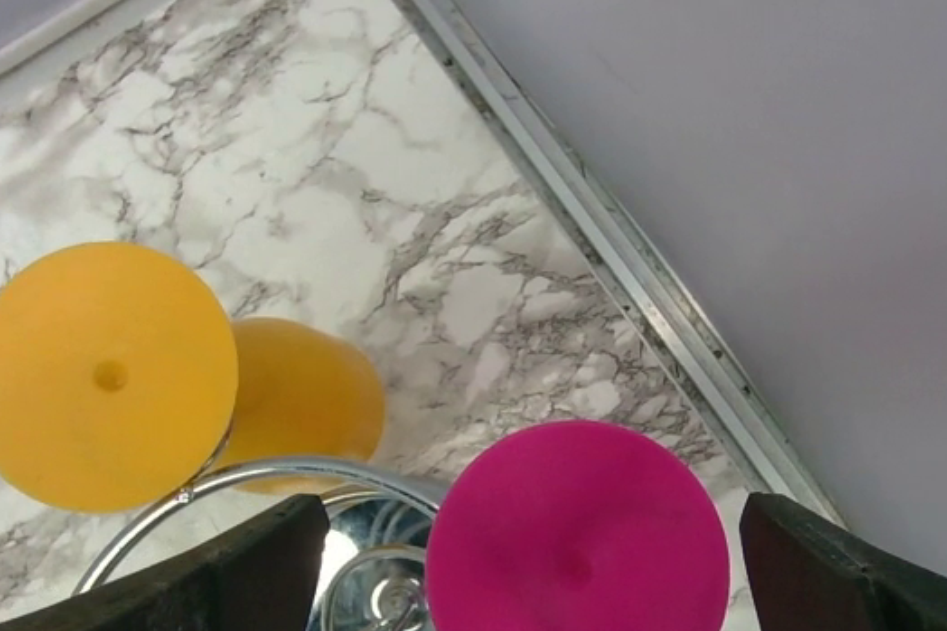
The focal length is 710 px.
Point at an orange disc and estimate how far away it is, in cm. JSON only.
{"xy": [111, 351], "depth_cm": 19.5}
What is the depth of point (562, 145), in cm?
48.5
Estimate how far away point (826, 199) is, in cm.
29.1
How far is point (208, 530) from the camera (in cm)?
42.5
